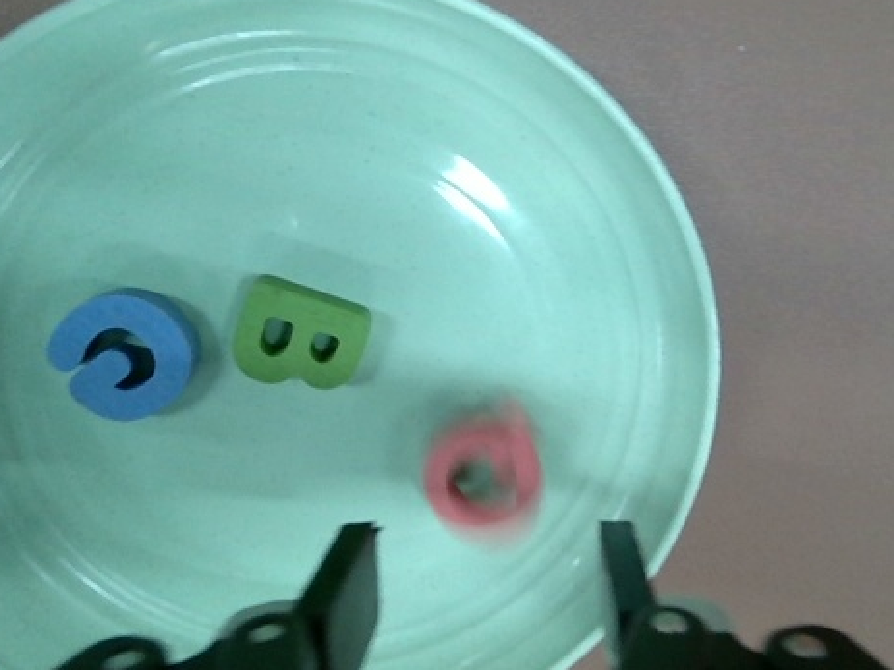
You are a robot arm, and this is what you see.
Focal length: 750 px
If the arm must approach the blue letter located at (x=120, y=354) from the side without crossing over the pinkish-red letter located at (x=481, y=474) in the image, should it come from the left or right?
left
After a horizontal flip of the image, would the blue letter located at (x=120, y=354) sit on the left side of the pinkish-red letter located at (x=481, y=474)?
no
With y measured upward from the image's bottom edge, is the y of the blue letter located at (x=120, y=354) greater than the y of the pinkish-red letter located at (x=481, y=474)?
yes
